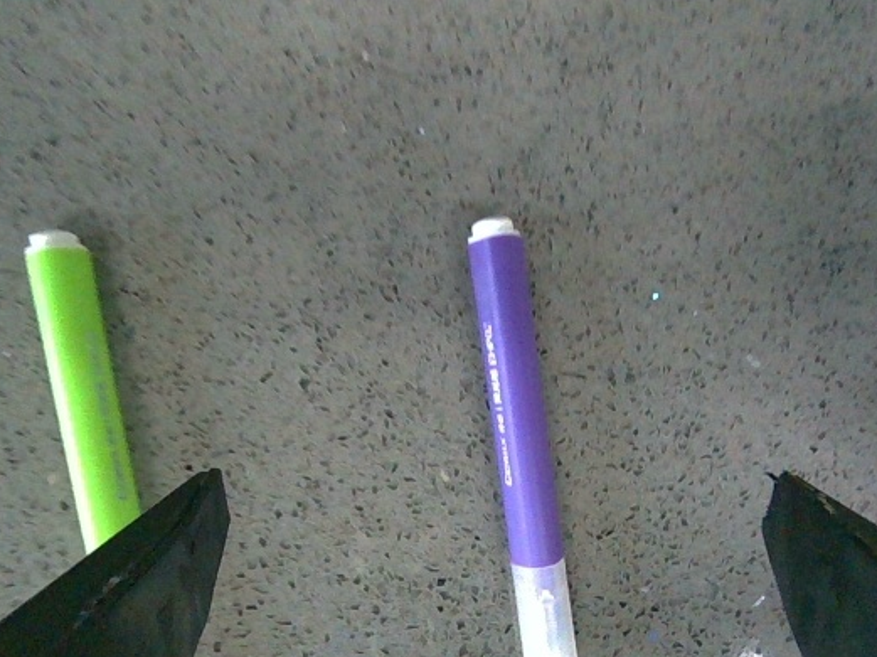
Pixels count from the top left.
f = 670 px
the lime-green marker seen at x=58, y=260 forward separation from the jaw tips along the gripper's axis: 3.5in
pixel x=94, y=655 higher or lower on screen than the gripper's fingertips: Lower
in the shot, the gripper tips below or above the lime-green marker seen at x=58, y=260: Below
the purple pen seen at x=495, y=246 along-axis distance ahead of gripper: 3.9in
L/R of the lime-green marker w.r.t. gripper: Left
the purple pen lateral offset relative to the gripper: 0.4in right
